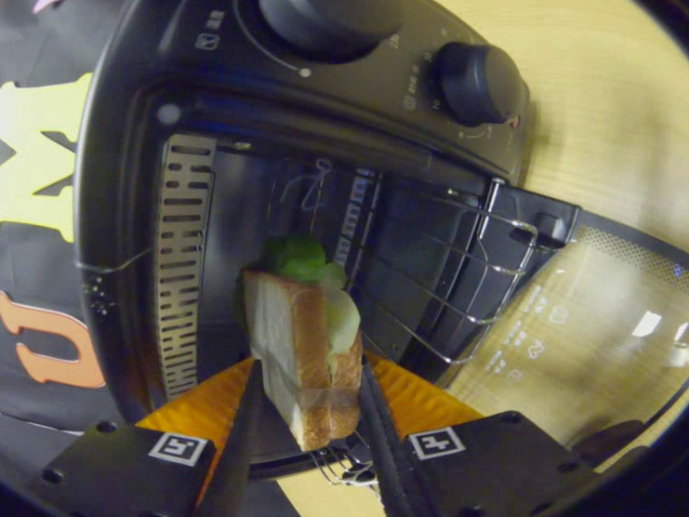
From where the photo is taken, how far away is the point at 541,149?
130 millimetres

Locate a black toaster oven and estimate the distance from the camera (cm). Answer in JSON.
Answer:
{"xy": [225, 22], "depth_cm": 4.3}

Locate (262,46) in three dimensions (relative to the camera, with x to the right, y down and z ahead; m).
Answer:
(-0.017, -0.057, 0.051)

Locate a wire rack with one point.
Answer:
[447,272]

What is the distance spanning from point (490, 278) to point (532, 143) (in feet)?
0.30

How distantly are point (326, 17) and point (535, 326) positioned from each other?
17.6 centimetres

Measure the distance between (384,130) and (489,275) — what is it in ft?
0.31

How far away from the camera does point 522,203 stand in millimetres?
120

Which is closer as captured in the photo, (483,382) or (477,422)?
(477,422)

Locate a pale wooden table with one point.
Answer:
(615, 86)

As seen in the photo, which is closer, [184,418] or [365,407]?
[184,418]

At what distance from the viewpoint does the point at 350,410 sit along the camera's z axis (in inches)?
4.43

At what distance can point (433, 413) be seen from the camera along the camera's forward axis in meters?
0.09

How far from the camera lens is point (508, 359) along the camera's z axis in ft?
0.48

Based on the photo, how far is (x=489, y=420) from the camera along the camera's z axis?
0.235ft

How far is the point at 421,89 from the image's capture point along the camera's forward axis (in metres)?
0.08

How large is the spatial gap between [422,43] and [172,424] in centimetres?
16.4

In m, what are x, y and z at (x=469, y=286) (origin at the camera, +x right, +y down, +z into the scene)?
(0.064, 0.017, 0.143)

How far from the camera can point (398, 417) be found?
8.7 cm

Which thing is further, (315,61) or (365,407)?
(365,407)
